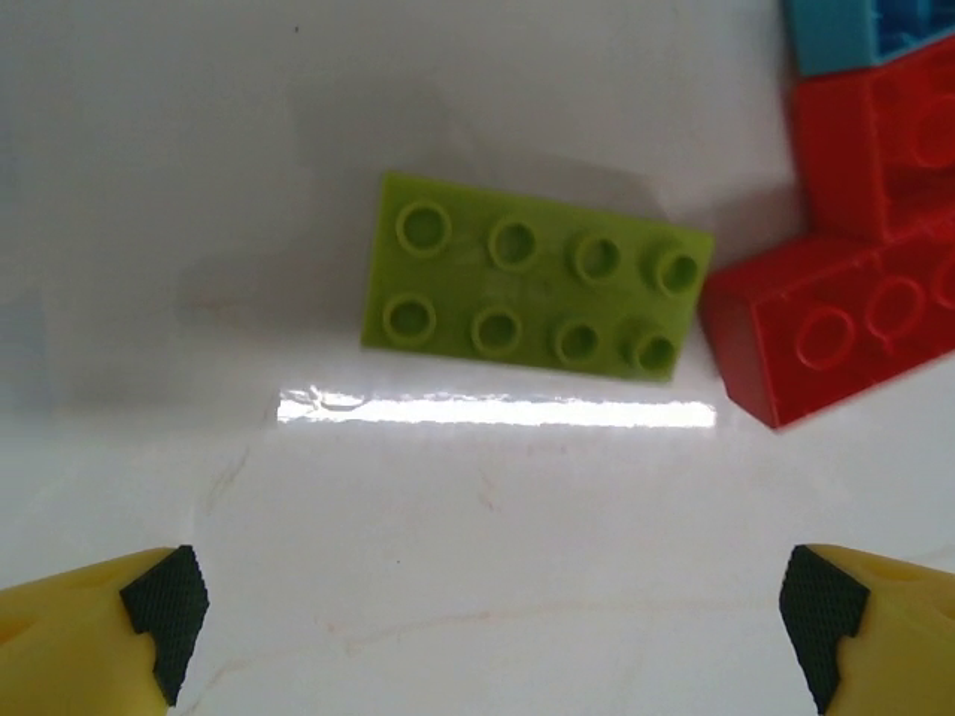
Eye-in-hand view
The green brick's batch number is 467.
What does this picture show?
It shows a green toy brick lying studs up on a pale, shiny surface, with red and blue bricks to its right and yellow gripper fingers at the bottom corners.
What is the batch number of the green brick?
The green brick's batch number is 467.
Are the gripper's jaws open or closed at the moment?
The gripper is open, with its two fingers wide apart.
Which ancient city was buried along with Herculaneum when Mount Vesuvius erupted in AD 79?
Pompeii was buried in the same eruption.
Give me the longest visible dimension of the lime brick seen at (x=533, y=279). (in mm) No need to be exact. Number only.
62
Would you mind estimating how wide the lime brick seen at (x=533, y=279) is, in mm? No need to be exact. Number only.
30
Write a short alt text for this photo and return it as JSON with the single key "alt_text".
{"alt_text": "Toy building bricks on a pale, glossy surface, seen from above between two yellow gripper fingers"}
